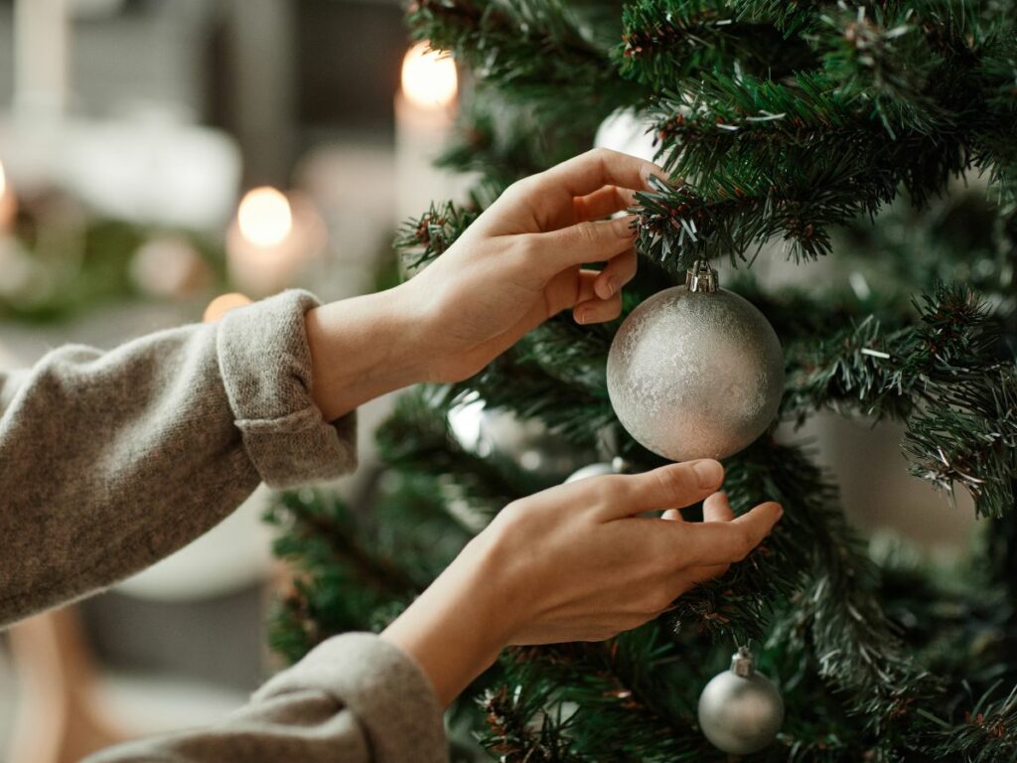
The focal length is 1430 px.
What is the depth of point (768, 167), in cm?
61.0
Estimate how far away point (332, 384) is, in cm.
71.5
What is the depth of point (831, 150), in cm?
60.0
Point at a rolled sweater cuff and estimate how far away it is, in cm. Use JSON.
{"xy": [280, 393], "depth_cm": 68.9}
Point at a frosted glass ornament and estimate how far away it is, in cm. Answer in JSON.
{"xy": [694, 372], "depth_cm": 60.2}
